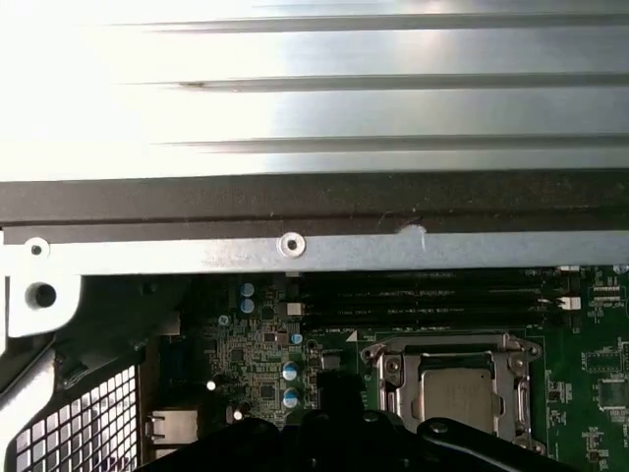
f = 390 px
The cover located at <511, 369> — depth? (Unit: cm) Roughly 21.5 centimetres.
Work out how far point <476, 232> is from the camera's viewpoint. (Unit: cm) Roughly 7.4 centimetres.
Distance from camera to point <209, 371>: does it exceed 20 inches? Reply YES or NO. NO.
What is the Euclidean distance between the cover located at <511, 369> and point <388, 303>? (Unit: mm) Roughly 77 millimetres.
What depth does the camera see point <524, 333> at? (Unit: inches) Roughly 8.7 inches.
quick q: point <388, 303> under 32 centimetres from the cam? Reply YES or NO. YES.
